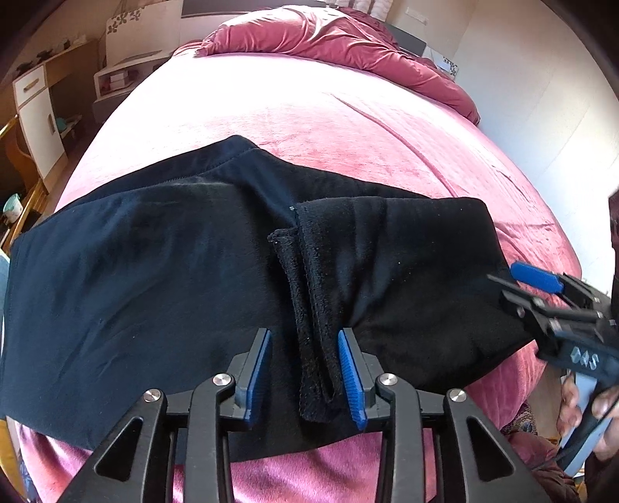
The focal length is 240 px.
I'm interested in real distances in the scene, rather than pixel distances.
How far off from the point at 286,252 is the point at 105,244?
0.138 metres

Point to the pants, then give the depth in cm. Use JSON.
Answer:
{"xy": [162, 279], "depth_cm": 13.8}

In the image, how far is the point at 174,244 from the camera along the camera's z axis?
0.150 meters

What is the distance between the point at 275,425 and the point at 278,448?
15 mm

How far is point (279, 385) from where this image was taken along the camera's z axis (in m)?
0.122

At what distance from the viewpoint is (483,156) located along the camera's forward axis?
51.7 centimetres

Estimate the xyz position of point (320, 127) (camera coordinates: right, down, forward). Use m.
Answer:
(0.024, -0.210, 0.306)

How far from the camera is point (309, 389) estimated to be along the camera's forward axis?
0.117 metres

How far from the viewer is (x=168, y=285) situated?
13.9 cm

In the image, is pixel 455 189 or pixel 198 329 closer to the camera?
pixel 198 329

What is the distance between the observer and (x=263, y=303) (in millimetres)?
150

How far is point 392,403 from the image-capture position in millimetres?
64

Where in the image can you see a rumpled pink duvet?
[329,42]

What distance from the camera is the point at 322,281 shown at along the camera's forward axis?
0.140 m

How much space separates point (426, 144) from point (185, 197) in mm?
445

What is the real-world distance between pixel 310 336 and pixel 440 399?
81mm

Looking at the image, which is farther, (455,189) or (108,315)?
(455,189)

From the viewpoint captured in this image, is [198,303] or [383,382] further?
[198,303]

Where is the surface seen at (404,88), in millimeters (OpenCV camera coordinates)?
(454, -823, 777)
